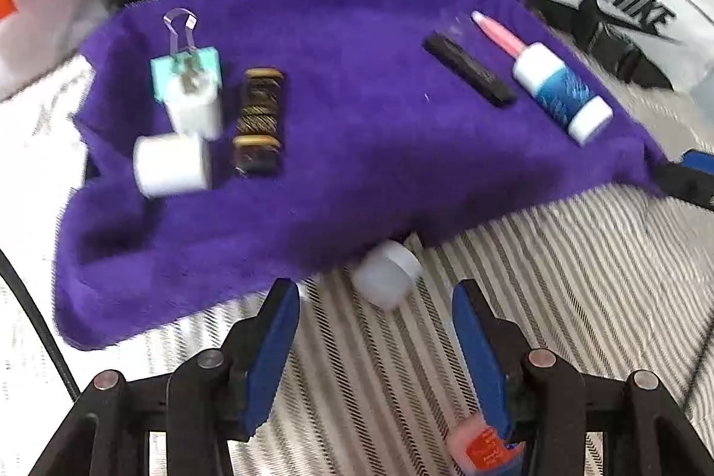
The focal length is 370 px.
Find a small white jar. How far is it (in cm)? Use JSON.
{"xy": [388, 272], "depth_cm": 14.3}
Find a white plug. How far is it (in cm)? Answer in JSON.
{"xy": [197, 112], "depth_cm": 16.4}
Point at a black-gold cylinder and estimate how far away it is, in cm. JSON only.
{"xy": [260, 118], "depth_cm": 18.4}
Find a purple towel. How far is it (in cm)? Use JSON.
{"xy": [357, 161], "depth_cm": 19.3}
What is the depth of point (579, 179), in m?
0.193
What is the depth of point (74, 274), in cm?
10.1
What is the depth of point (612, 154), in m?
0.190
